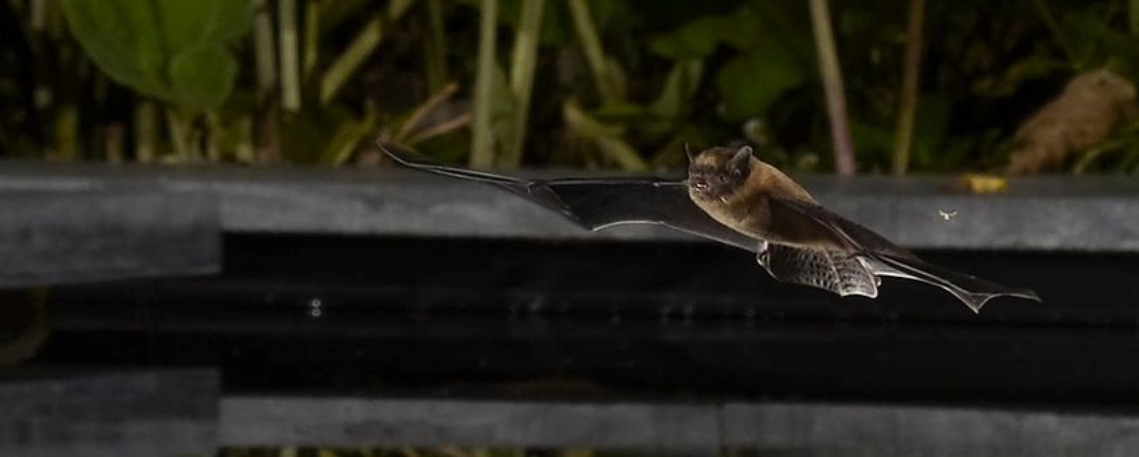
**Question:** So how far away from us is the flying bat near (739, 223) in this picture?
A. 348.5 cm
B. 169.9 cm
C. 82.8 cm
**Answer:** C. 82.8 cm

